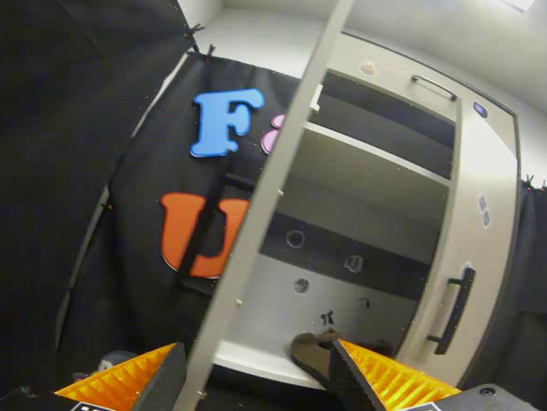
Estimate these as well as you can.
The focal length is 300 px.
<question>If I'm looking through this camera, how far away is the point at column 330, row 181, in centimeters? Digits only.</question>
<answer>66.7</answer>
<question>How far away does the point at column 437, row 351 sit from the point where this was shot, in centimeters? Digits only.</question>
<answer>32.2</answer>
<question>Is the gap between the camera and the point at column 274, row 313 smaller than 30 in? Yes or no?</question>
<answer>yes</answer>
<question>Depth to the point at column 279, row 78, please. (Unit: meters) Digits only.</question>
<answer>1.139</answer>
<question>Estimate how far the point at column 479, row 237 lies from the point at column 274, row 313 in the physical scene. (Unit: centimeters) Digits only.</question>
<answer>47.7</answer>
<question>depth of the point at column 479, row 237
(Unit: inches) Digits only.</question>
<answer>15.4</answer>
